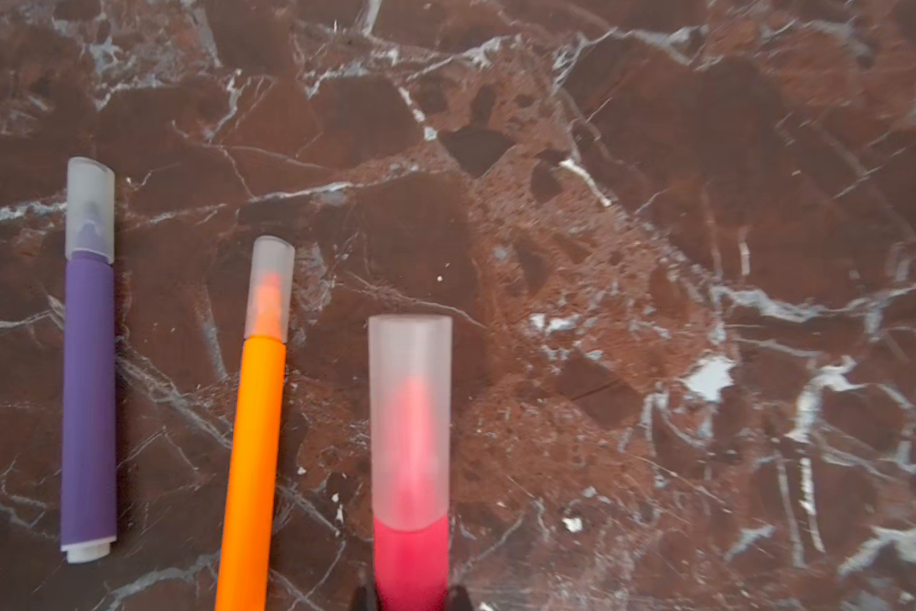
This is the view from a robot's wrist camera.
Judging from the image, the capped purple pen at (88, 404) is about 0.137 m long.
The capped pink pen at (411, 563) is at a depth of 0.084 m.
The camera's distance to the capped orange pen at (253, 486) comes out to 0.152 m.
